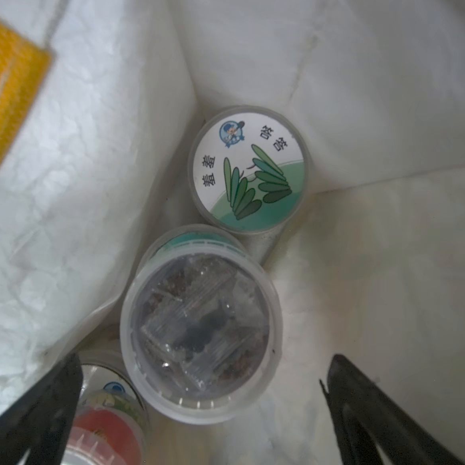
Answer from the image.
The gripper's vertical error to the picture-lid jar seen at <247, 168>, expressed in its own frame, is four centimetres up.
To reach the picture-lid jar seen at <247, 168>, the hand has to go right.
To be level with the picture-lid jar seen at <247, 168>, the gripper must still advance eleven centimetres.
